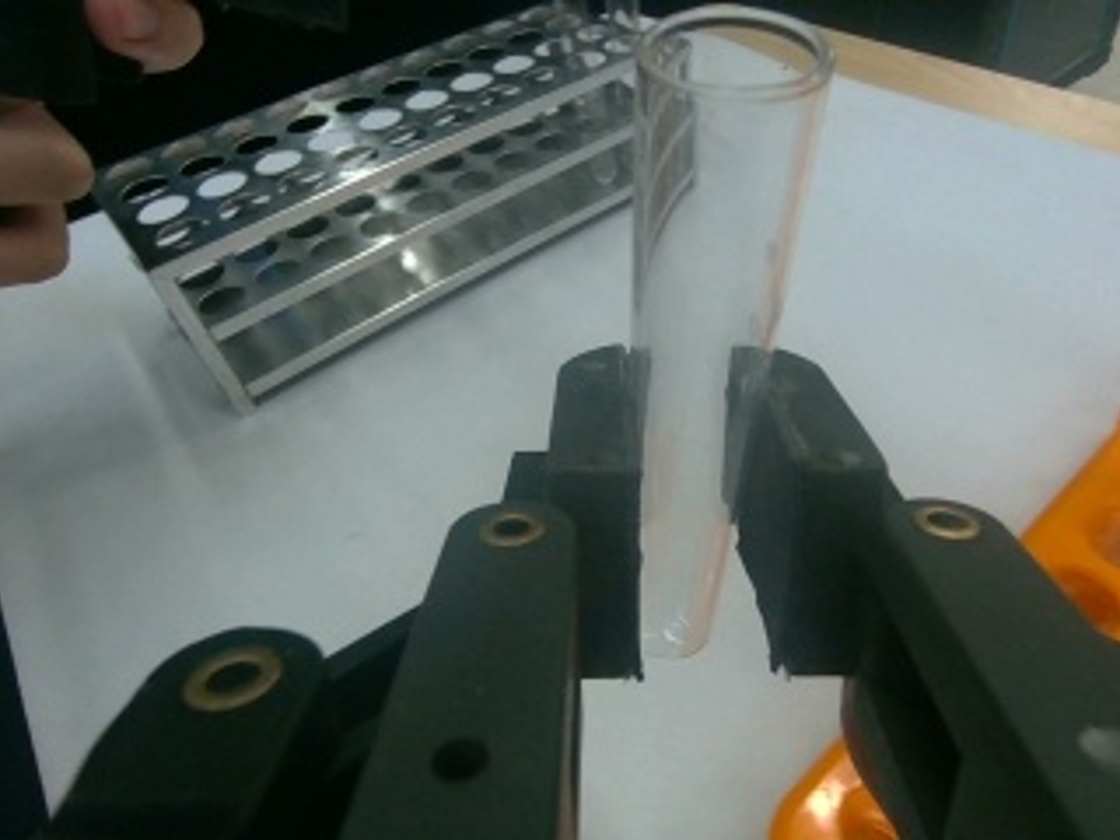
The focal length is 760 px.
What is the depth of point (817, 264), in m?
0.342
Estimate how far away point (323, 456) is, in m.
0.289
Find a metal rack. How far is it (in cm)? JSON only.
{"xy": [435, 204], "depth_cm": 32.7}
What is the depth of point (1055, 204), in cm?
35.4
